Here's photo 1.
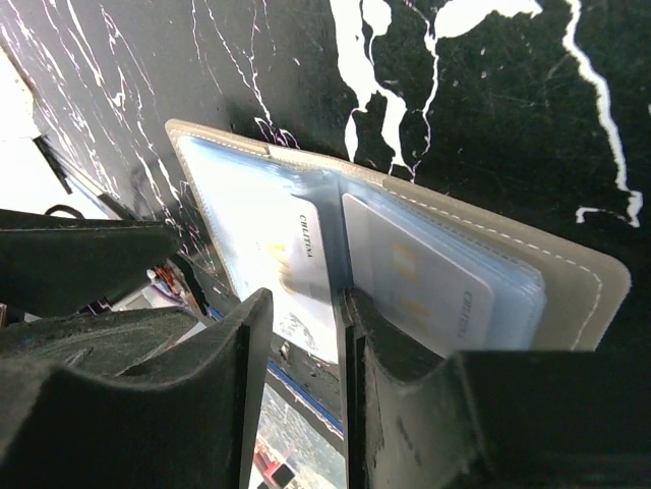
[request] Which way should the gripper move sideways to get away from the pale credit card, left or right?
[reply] left
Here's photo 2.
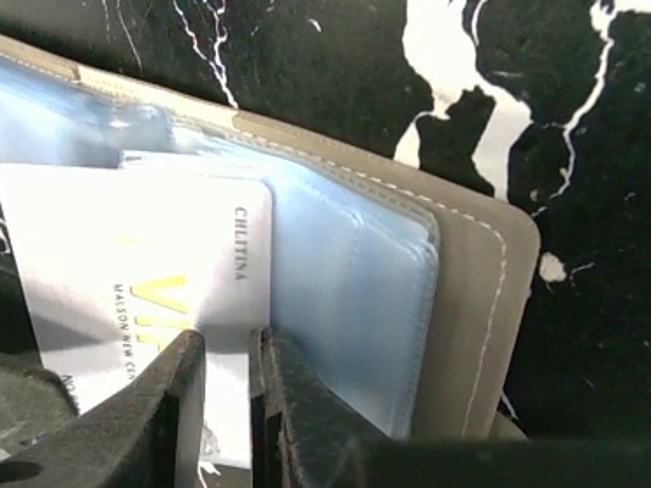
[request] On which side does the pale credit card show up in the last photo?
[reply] left
